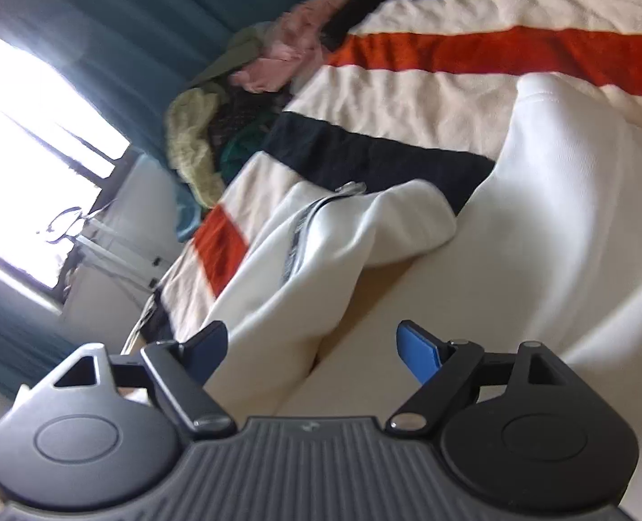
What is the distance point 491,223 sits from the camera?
0.191 meters

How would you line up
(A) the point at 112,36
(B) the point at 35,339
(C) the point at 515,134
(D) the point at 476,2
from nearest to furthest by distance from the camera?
(C) the point at 515,134 → (D) the point at 476,2 → (A) the point at 112,36 → (B) the point at 35,339

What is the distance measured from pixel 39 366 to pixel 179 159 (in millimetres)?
1466

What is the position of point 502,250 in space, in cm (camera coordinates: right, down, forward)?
(10.6, -0.5, 17.8)

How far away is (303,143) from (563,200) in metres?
0.386

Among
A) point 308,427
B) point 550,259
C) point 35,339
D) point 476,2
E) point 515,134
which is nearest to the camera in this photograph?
point 308,427

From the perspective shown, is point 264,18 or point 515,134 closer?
point 515,134

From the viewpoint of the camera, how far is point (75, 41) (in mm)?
1000

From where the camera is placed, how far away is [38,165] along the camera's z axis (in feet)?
4.244

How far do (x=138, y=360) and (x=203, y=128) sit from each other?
128.4 cm

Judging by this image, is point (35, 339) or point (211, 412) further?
point (35, 339)

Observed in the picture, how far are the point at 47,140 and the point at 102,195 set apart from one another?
1.559ft

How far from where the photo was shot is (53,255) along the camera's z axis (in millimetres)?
1465

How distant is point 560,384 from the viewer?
6.5cm

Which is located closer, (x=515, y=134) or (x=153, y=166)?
(x=515, y=134)

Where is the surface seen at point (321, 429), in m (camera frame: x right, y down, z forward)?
(0.000, 0.031, 0.057)

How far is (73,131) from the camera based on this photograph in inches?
51.75

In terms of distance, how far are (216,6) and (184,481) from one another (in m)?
1.831

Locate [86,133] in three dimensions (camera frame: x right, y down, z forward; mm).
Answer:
(-1223, -651, 1351)

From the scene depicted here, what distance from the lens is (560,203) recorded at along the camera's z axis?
0.486ft

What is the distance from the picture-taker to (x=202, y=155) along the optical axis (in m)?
1.153

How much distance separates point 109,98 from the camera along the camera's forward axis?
3.866 ft

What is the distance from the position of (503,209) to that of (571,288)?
7.3 cm
